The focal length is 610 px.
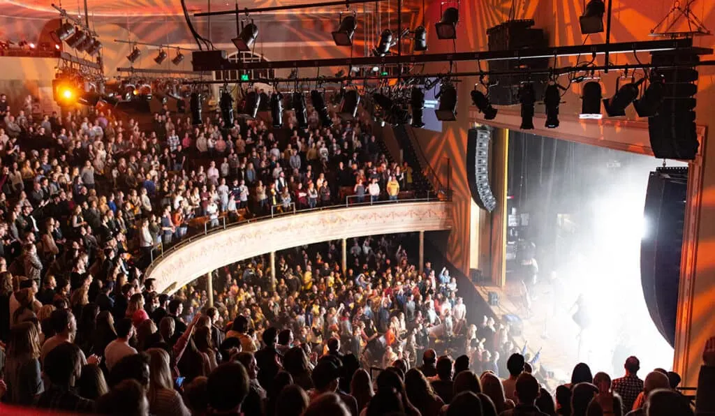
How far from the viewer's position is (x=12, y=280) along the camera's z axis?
22.1 ft

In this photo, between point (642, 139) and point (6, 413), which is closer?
point (6, 413)

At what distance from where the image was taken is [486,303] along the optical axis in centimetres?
1552

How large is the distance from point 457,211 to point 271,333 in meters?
13.8

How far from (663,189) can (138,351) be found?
629 centimetres

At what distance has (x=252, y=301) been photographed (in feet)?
43.8

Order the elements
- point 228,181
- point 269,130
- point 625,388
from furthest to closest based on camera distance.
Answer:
1. point 269,130
2. point 228,181
3. point 625,388

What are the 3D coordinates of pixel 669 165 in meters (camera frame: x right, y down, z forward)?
(5.10, -0.70, 10.02)

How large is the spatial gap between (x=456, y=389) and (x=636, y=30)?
22.2 feet

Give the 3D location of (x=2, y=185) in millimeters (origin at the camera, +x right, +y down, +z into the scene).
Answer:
(-6444, -412, 11125)

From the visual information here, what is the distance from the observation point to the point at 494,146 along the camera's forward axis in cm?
1633

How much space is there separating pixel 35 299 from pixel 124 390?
13.2 ft

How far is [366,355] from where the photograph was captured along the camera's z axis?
434 inches

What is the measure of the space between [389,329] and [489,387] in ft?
24.8

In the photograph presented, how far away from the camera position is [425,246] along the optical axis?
20.2 m

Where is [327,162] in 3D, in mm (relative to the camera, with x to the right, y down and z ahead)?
(-837, -1271, 17297)

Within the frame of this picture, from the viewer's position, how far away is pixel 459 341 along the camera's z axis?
12.6 meters

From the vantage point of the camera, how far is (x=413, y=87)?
26.6ft

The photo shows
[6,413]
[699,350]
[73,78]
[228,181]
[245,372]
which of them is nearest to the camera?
[6,413]

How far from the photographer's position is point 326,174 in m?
17.0

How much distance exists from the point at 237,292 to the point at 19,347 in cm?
956

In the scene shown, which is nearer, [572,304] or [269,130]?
[572,304]

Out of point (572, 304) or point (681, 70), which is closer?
point (681, 70)
